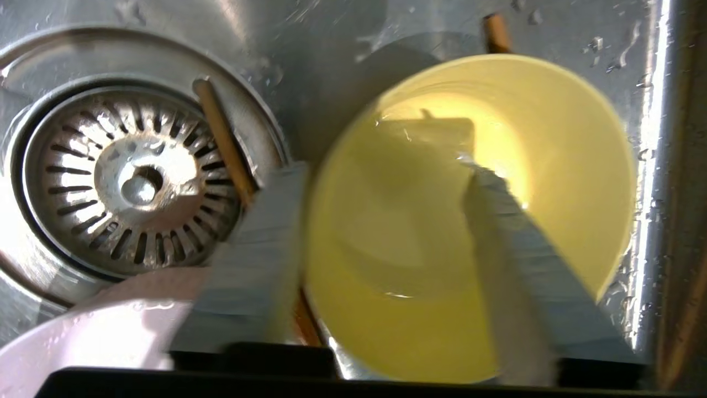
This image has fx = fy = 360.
Range to the spot at (332, 25)? (in centimeters)
12.6 cm
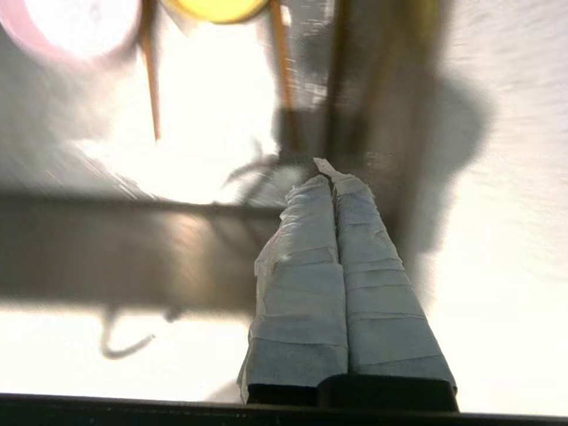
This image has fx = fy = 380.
Range to the pink bowl at (69, 27)? (in centimeters)
33.6 cm
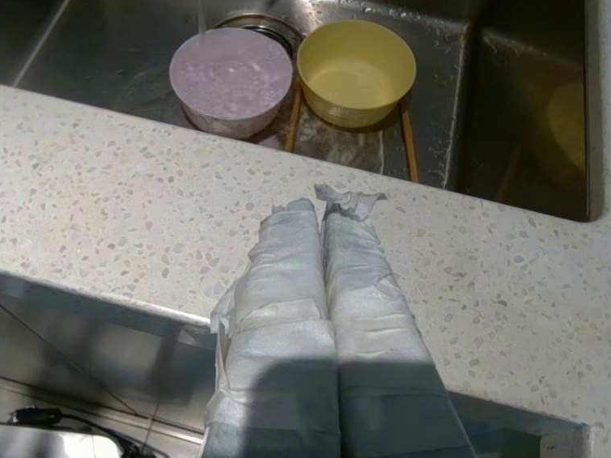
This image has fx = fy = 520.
Range to the pink bowl at (230, 77)? (in centimeters)
52.1 cm
